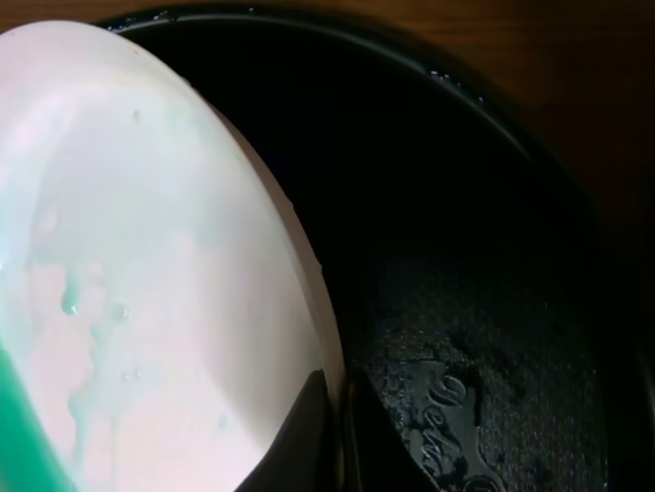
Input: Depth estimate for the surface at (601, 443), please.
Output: Approximately 167 millimetres
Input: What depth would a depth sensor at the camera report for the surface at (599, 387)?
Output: Approximately 168 millimetres
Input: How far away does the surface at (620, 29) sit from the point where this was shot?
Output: Approximately 182 millimetres
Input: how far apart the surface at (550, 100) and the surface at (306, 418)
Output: Approximately 174 millimetres
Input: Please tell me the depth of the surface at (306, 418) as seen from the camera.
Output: Approximately 71 millimetres
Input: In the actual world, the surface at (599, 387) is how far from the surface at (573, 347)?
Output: Approximately 17 millimetres
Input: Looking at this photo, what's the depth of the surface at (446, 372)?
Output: Approximately 178 millimetres
